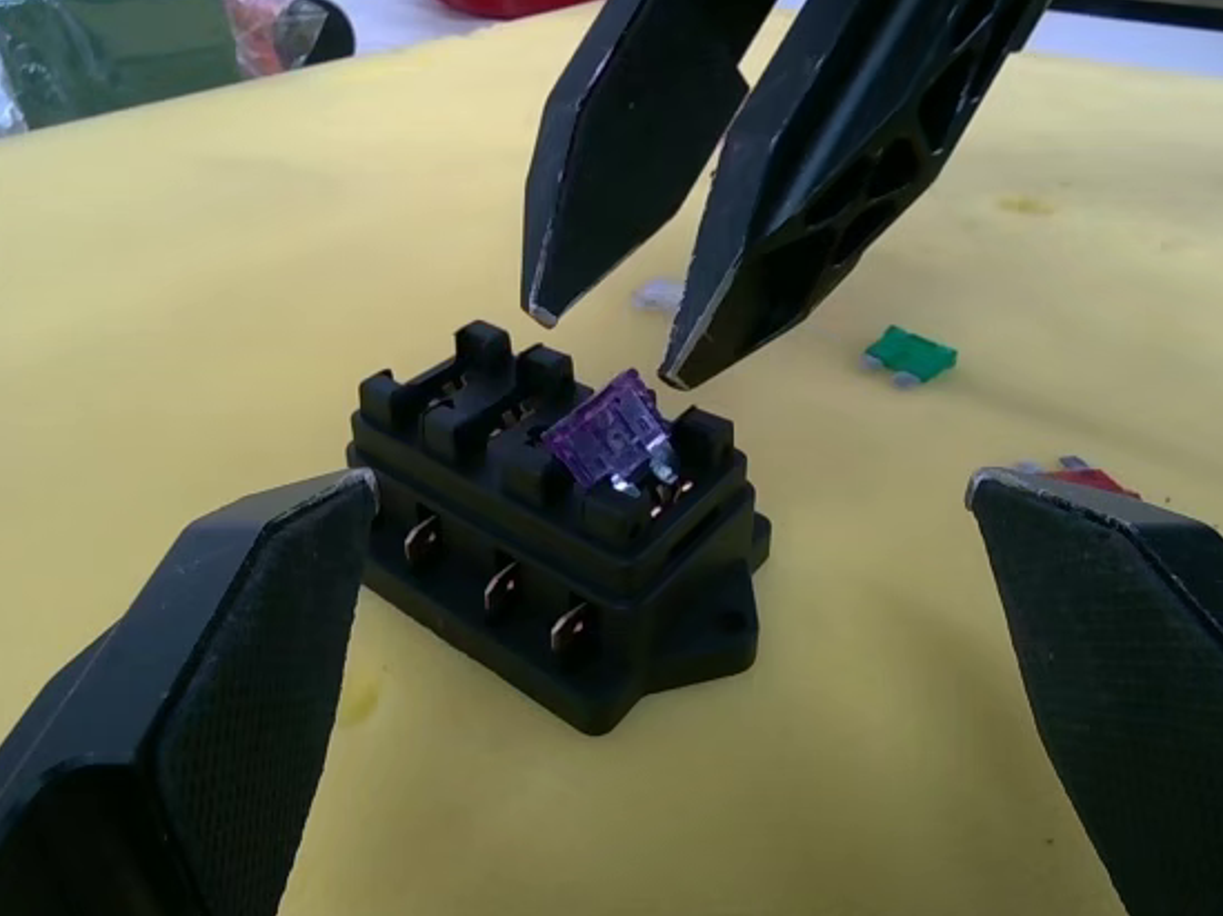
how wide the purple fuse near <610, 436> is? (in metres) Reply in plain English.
The true width of the purple fuse near <610, 436> is 0.017 metres.
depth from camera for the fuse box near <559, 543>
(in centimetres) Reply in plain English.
The z-distance from the camera to the fuse box near <559, 543> is 12.9 centimetres.
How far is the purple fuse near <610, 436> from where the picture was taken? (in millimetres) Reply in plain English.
The depth of the purple fuse near <610, 436> is 131 millimetres.
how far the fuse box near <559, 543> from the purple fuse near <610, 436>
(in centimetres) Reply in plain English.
The real-world distance between the fuse box near <559, 543> and the purple fuse near <610, 436> is approximately 1.8 centimetres.
